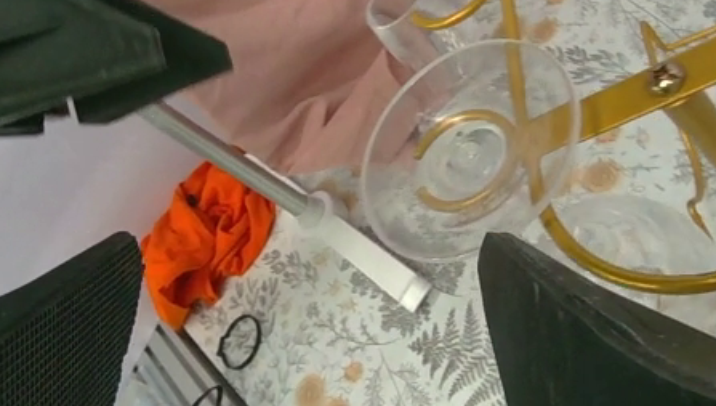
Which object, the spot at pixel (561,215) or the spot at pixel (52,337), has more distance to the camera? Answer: That would be the spot at pixel (561,215).
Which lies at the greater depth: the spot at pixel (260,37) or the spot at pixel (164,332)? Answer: I think the spot at pixel (164,332).
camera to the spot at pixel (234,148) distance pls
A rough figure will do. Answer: Roughly 653 mm.
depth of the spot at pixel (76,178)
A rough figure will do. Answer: 767 mm or so.
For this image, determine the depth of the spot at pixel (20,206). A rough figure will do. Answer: About 739 mm.
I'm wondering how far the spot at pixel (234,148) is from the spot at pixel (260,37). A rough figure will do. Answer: Roughly 112 mm in a straight line.
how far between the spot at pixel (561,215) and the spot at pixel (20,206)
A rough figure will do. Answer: Looks like 561 mm.
